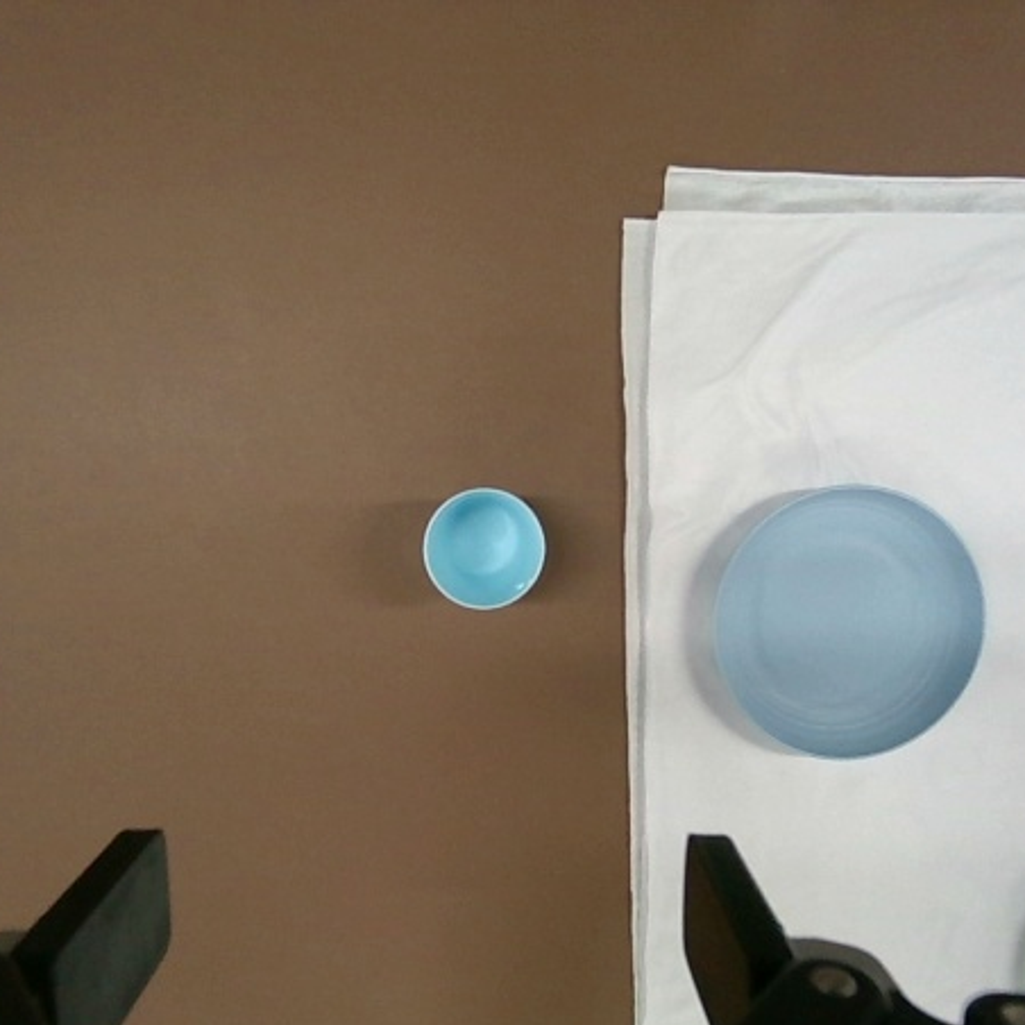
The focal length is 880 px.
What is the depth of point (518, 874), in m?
0.652
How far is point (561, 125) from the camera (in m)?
0.609
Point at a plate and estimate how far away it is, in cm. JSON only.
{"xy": [849, 599], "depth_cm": 63.6}
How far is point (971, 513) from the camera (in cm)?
63.7
